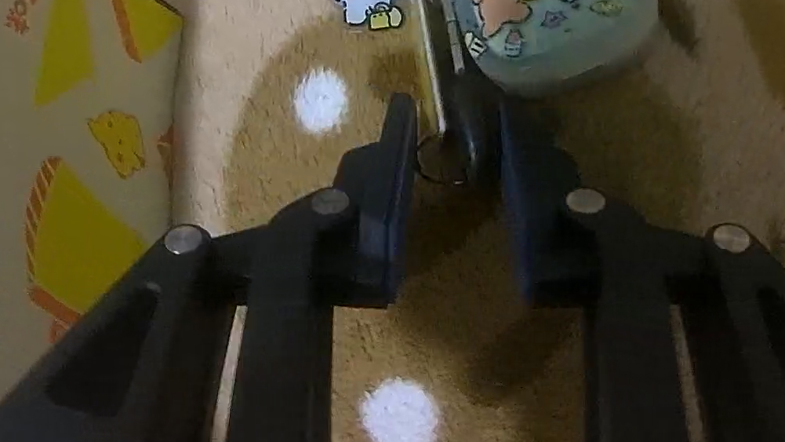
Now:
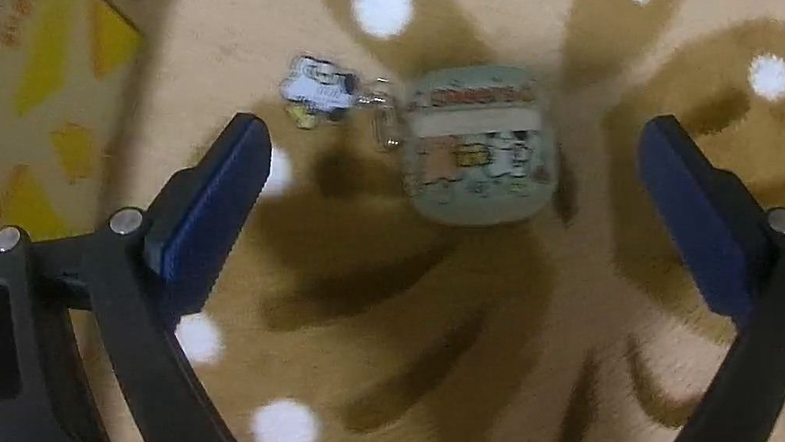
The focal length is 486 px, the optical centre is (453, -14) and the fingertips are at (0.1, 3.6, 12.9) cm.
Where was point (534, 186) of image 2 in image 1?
out of view
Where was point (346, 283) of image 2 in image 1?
[439, 211]
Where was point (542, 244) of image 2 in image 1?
[670, 90]
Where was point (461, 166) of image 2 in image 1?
[527, 0]
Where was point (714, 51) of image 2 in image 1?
out of view
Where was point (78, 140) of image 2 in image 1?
[125, 129]
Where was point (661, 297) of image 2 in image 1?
out of view
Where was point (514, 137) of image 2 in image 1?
out of view
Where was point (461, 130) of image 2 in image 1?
out of view
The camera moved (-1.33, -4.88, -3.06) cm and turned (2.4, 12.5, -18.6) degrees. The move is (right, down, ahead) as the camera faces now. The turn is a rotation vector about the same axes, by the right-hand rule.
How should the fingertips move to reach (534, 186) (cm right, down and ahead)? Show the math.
Same point in image 1: out of view, so can't triangulate
Depth by eye ≈ 14.9 cm
Right of the camera ≈ 2.7 cm
Down from the camera ≈ 6.6 cm
From the fingertips = (right, down, depth) - fingertips = (2.7, 6.6, 14.9) - (0.1, 3.6, 12.9) = (2.6, 3.0, 2.0) cm
Between the fingers? no
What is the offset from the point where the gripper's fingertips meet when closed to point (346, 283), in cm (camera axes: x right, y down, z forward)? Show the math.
Same point in image 1: (439, 211)
Lens distortion: too large to triangulate
Depth by eye ≈ 14.9 cm
Right of the camera ≈ -3.9 cm
Down from the camera ≈ 10.8 cm
From the fingertips = (right, down, depth) - fingertips = (-3.9, 10.8, 14.9) - (0.1, 3.6, 12.9) = (-4.0, 7.2, 2.0) cm
Between the fingers? no
